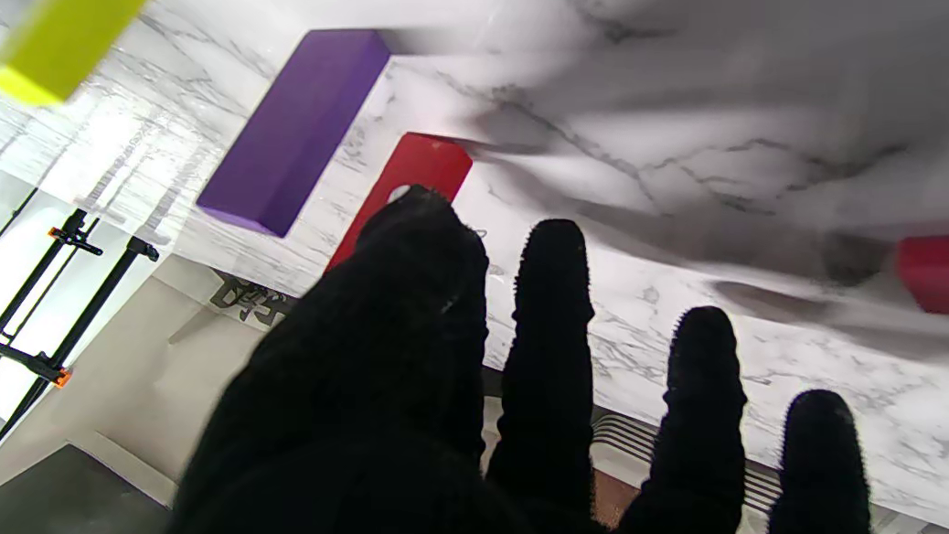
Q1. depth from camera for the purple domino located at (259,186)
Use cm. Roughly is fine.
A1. Roughly 9 cm

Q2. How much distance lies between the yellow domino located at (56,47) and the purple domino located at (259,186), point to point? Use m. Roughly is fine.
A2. Roughly 0.03 m

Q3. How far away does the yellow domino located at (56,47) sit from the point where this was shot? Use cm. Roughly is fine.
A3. Roughly 6 cm

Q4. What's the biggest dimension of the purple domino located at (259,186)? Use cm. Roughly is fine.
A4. Roughly 4 cm

